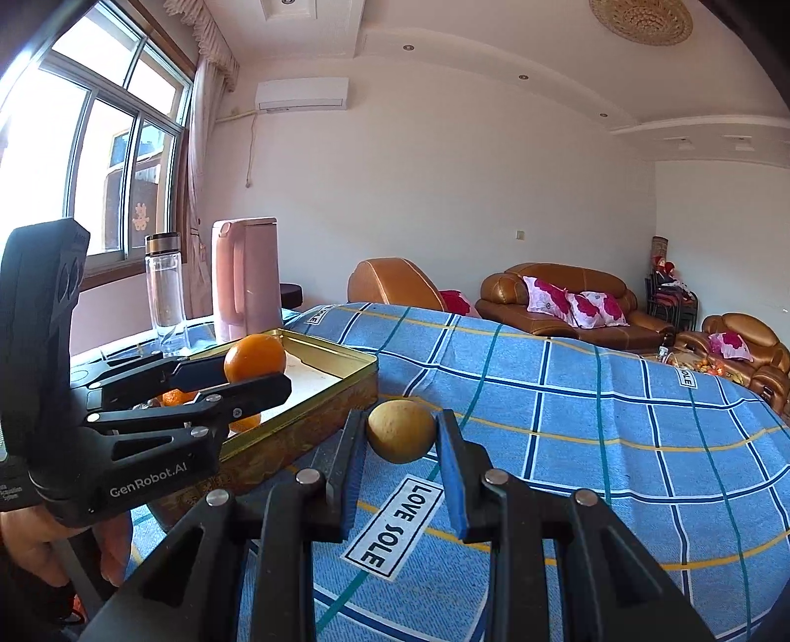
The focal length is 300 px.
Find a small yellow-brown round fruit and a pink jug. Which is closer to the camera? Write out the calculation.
Small yellow-brown round fruit: at (401, 431), depth ~ 10.8 cm
Pink jug: at (245, 279), depth ~ 45.1 cm
Depths: 10.8 < 45.1
Closer to the camera: small yellow-brown round fruit
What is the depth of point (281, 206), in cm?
223.9
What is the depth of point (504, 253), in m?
2.708
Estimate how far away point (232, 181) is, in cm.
206.4
